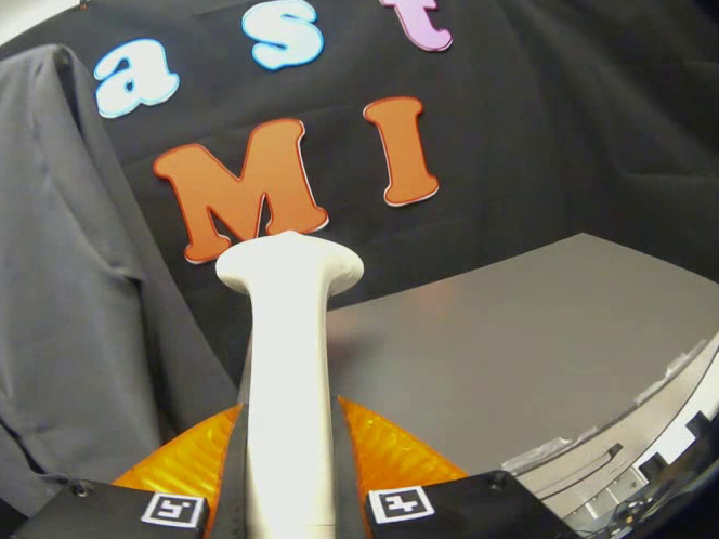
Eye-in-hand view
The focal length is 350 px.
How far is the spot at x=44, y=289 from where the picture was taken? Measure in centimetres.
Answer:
17.3 cm.
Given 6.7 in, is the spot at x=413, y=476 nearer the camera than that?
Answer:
Yes.
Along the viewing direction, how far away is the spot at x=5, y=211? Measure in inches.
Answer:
6.2 in.
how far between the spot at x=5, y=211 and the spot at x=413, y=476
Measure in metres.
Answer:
0.302 m.
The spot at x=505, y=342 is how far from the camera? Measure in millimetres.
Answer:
336 mm.
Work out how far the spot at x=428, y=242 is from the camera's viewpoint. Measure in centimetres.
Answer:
106.4 cm.
